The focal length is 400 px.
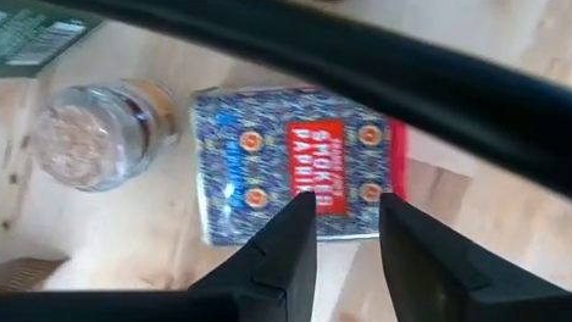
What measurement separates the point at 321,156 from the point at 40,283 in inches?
6.08

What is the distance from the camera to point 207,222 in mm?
161

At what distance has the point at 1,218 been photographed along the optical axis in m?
0.216

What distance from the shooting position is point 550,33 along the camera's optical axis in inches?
6.91

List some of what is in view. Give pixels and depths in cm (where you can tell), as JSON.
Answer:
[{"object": "red-and-blue paprika box", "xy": [299, 164], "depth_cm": 15.0}, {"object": "clear glass jar", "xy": [98, 133]}]

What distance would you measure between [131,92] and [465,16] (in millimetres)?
153

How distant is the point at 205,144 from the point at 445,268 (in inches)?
4.21

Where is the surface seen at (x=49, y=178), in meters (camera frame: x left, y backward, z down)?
(0.121, -0.209, 0.009)

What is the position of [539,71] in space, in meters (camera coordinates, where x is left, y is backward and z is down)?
(-0.123, -0.180, -0.043)

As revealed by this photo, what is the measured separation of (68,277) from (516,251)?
0.793ft

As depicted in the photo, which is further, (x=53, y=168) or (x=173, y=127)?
(x=173, y=127)

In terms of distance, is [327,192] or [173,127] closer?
[327,192]

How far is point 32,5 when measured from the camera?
137mm

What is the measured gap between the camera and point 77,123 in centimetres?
14.0

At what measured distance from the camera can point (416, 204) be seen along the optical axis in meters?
0.201

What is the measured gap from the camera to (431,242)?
7.3 centimetres

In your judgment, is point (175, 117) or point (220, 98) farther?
point (175, 117)

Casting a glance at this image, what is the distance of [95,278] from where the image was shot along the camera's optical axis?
22.2 cm
